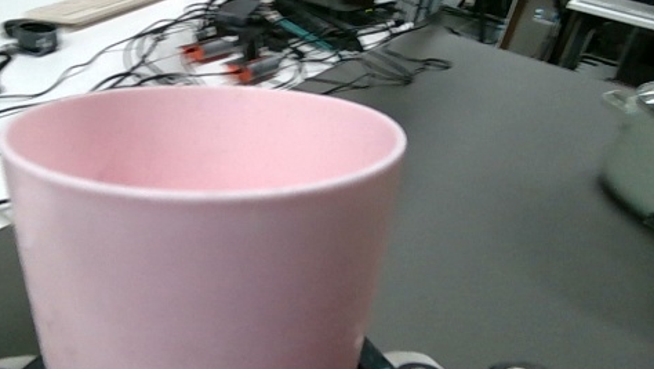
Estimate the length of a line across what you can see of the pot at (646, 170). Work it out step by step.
Real size ≈ 18.4 cm
Edges: (646, 84), (646, 223)
Size in pixels = 223 - 84 = 139 px
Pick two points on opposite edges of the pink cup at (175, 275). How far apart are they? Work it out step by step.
Real size ≈ 6.1 cm
Edges: (25, 275), (375, 275)
Size in pixels = 375 - 25 = 350 px
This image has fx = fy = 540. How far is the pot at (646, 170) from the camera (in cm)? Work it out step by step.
Depth = focal length × real size / size in pixels = 540 × 18.4 / 139 = 71.5 cm
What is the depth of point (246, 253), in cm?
7.8
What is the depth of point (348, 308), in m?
0.094
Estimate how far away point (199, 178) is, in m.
0.133
